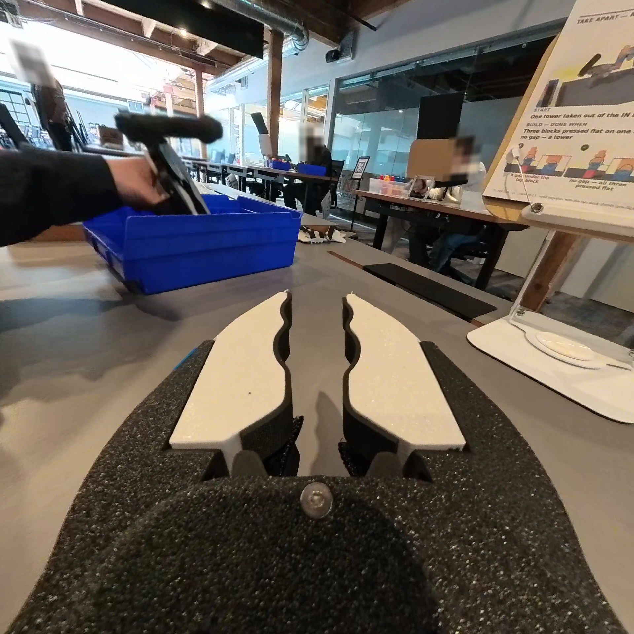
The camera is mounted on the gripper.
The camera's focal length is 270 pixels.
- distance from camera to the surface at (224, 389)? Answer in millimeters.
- 75 mm.
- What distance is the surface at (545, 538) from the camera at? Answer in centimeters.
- 4.7 cm.
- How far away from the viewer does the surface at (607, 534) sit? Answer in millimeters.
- 162 mm.
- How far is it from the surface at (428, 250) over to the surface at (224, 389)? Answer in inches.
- 100.3 in.
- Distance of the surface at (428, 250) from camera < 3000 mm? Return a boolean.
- True
